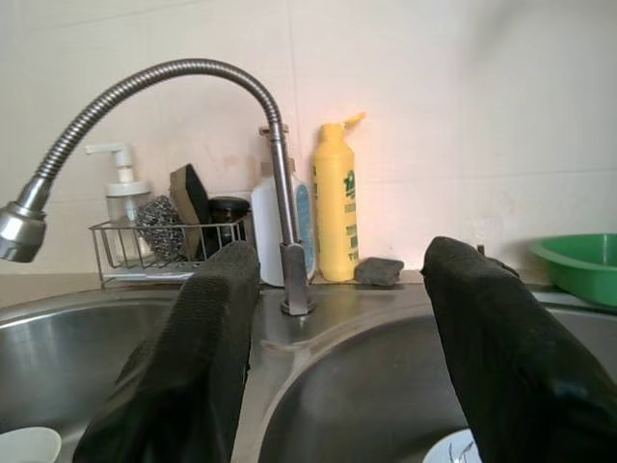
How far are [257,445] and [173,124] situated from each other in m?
0.418

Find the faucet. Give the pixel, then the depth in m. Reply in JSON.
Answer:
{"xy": [154, 78], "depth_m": 0.338}

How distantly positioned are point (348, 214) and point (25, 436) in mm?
432

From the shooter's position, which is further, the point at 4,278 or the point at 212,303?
the point at 4,278

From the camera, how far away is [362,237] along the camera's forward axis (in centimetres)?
50.4

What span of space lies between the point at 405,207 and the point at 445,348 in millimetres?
411

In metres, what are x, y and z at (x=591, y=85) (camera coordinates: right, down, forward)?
(0.308, -0.154, 0.426)

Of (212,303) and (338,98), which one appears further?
(338,98)

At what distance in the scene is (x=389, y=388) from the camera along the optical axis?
36.1 cm

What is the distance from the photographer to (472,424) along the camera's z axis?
0.074 meters

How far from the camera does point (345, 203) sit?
466 mm

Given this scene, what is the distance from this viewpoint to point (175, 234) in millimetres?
482

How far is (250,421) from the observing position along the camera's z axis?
27.1cm

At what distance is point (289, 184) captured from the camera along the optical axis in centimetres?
39.6

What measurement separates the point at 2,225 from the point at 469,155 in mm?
460

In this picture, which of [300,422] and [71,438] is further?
[71,438]

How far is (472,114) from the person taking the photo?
45.2cm

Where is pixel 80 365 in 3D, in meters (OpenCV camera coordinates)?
(-0.273, 0.166, 0.465)
